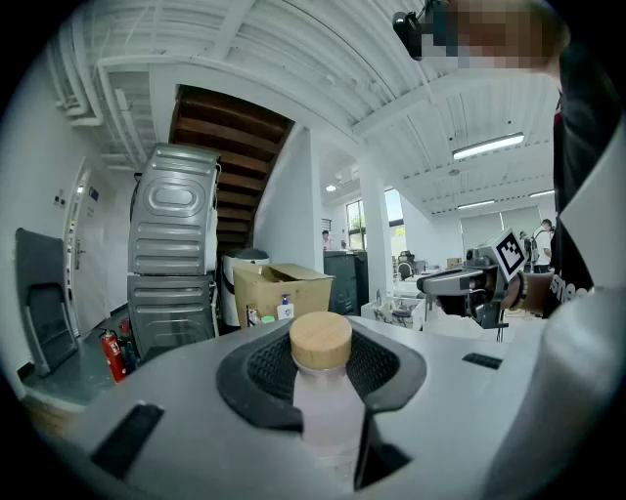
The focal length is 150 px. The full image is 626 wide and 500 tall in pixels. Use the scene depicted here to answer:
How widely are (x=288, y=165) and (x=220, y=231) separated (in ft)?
5.228

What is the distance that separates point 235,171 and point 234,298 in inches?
61.21

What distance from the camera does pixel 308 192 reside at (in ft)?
4.450

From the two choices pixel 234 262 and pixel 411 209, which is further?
pixel 411 209

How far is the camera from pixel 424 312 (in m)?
1.121

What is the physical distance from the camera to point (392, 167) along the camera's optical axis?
2473 mm

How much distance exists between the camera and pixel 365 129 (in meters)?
1.465

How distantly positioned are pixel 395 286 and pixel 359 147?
1.937m

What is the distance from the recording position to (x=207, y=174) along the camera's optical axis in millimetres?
795

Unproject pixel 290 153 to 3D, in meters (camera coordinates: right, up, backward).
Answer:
(-0.289, 1.200, -1.687)

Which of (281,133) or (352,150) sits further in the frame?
(352,150)

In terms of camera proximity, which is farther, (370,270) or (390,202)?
(390,202)

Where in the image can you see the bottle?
[323,400]

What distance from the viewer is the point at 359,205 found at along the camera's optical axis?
600.5 cm

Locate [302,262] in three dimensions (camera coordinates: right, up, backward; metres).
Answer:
(-0.104, -0.140, -1.388)

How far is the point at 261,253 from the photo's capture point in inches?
67.43

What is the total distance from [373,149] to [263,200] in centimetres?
189.4

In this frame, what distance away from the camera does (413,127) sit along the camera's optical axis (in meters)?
1.430
